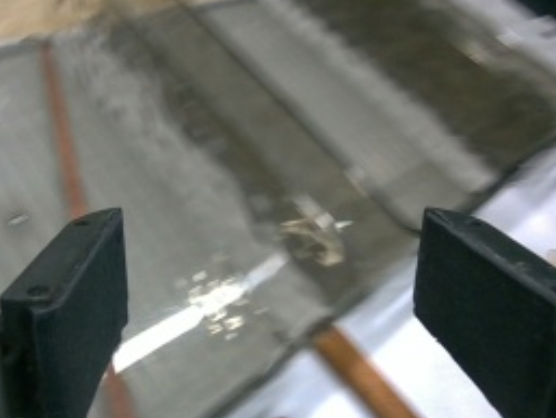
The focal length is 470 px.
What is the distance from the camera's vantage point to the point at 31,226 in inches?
8.43

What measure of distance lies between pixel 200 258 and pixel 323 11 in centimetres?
23.5

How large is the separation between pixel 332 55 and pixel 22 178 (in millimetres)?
247

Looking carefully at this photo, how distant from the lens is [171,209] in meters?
0.245

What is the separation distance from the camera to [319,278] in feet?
0.788

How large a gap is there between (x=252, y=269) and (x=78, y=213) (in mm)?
91

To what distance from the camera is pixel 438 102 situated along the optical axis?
32.3cm

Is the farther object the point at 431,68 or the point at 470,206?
the point at 431,68

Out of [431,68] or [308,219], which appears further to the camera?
[431,68]

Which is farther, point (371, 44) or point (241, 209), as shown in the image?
point (371, 44)

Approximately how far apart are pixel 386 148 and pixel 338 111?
43mm

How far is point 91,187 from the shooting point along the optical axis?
0.237 meters

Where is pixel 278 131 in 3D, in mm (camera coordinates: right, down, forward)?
(-1, -36, 219)

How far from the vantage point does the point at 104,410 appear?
17.8 centimetres

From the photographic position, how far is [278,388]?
0.210 m

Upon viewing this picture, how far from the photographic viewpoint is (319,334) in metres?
0.149

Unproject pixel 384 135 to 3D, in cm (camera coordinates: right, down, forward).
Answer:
(7.4, -5.2, 34.1)
